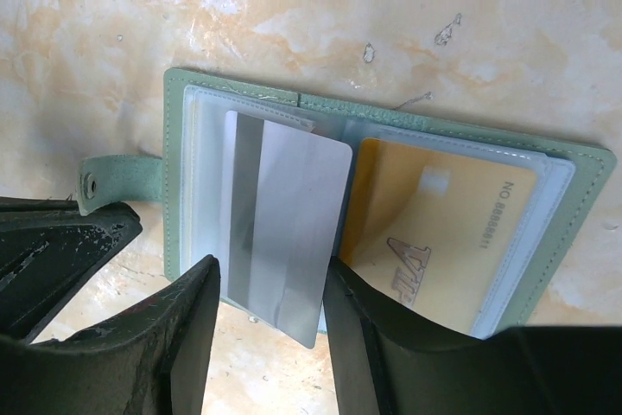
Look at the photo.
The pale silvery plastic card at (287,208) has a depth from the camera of 5.5 inches.
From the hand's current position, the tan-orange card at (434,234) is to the right.
